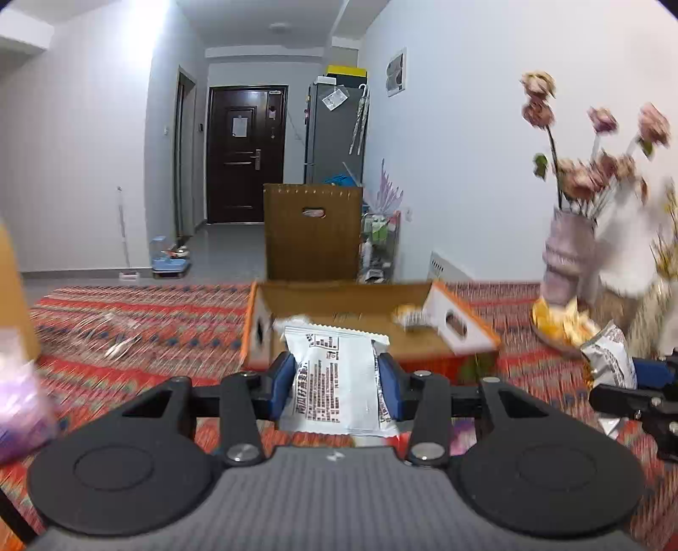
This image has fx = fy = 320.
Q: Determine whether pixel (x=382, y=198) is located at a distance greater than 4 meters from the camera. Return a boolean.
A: false
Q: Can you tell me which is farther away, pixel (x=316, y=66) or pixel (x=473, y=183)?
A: pixel (x=316, y=66)
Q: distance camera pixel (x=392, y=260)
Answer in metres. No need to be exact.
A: ~2.3 meters
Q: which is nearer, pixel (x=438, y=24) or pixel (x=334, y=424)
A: pixel (x=334, y=424)
